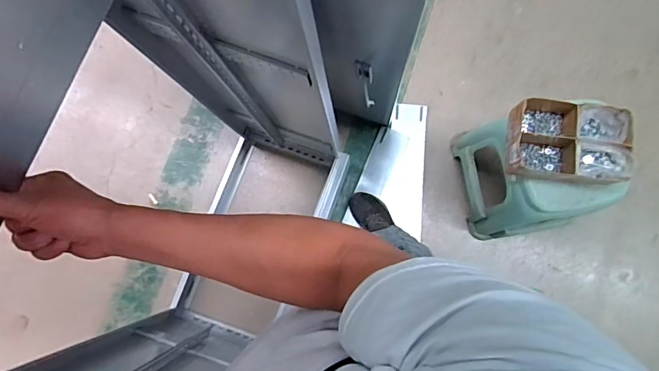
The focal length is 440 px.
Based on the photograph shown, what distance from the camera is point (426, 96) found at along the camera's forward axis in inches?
61.67

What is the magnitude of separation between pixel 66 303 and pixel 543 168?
1.588 m

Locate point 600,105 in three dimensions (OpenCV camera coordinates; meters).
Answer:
(0.651, -0.191, 0.990)

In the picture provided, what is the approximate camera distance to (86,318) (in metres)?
1.620

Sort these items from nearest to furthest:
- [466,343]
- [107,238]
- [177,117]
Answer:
[466,343] → [107,238] → [177,117]

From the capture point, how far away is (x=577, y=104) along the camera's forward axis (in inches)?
38.96

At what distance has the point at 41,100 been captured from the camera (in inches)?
18.45

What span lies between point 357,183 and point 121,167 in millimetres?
826

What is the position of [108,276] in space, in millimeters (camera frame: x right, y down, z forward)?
(-757, 311, 1633)

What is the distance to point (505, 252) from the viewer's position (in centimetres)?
151.5

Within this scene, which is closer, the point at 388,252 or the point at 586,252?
the point at 388,252

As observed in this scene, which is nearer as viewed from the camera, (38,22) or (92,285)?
(38,22)

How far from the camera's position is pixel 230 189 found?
156.3 cm

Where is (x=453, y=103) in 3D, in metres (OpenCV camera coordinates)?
(0.441, -0.289, 1.510)

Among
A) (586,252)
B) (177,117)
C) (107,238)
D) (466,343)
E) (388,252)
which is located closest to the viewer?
(466,343)

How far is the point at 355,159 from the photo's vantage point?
1.542 meters

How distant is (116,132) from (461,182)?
4.014ft

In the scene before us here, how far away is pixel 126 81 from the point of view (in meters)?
1.637

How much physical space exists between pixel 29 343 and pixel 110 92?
2.898 feet

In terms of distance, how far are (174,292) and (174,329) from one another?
0.115 metres

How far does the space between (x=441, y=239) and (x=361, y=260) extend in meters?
1.286

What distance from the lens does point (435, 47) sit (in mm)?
1576

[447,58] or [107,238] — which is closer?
[107,238]
